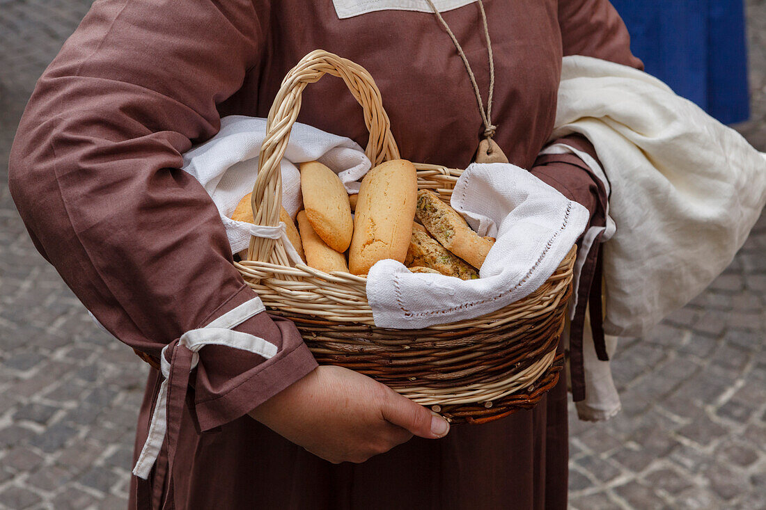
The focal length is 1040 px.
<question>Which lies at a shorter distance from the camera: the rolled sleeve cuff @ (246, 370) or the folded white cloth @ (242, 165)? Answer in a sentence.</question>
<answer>The rolled sleeve cuff @ (246, 370) and the folded white cloth @ (242, 165) differ in depth, and the closer of them is the rolled sleeve cuff.</answer>
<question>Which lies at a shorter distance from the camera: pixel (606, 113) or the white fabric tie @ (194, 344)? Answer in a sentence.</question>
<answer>Pixel (606, 113) and the white fabric tie @ (194, 344) differ in depth, and the closer of them is the white fabric tie @ (194, 344).</answer>
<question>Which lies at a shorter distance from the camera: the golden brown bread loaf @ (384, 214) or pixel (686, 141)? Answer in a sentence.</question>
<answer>The golden brown bread loaf @ (384, 214) and pixel (686, 141) differ in depth, and the closer of them is the golden brown bread loaf @ (384, 214).</answer>
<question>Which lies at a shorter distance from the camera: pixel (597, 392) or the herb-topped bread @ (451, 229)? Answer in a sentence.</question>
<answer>Pixel (597, 392) and the herb-topped bread @ (451, 229) differ in depth, and the closer of them is the herb-topped bread @ (451, 229).</answer>
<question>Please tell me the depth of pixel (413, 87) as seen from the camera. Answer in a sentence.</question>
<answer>Looking through the camera, pixel (413, 87) is about 98.1 cm away.</answer>
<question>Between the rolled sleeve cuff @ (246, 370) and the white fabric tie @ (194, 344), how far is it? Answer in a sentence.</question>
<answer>The distance separating the white fabric tie @ (194, 344) and the rolled sleeve cuff @ (246, 370) is roughly 4.9 cm.</answer>
